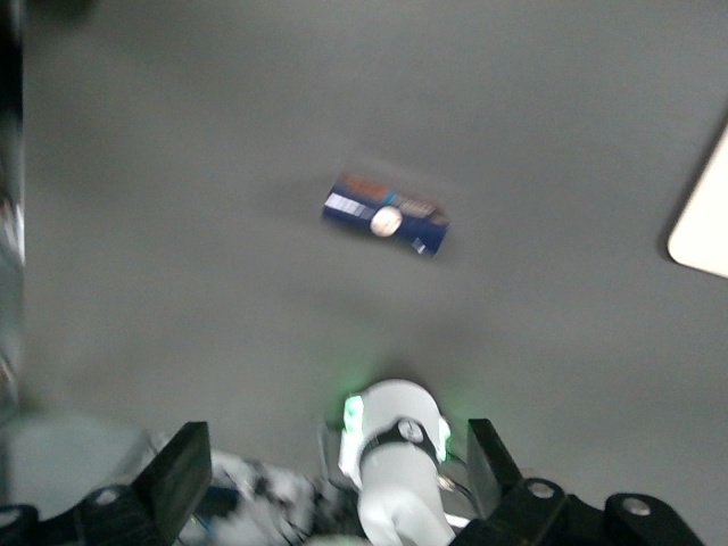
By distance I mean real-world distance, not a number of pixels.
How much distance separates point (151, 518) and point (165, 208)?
551 millimetres

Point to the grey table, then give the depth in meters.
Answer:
[170,228], 0.600 meters

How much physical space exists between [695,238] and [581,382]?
0.829 feet

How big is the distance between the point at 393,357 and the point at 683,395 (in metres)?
0.45

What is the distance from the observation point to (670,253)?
0.58m

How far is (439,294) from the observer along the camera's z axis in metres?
0.62

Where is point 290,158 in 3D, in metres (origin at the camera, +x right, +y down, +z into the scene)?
(-0.097, -0.152, 0.556)

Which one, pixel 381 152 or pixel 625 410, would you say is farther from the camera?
pixel 625 410

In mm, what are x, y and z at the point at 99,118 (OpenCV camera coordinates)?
(-337, -201, 551)

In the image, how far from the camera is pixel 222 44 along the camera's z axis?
517mm

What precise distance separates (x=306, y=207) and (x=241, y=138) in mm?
117

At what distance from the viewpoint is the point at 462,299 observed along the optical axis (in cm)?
62.5

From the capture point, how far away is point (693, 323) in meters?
0.62

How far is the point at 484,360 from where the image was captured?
65.9 cm

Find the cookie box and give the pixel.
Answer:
(386, 216)

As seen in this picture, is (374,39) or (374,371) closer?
(374,39)

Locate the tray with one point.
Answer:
[703,221]

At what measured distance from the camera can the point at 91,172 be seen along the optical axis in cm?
57.6

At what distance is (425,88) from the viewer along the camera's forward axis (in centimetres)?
51.5
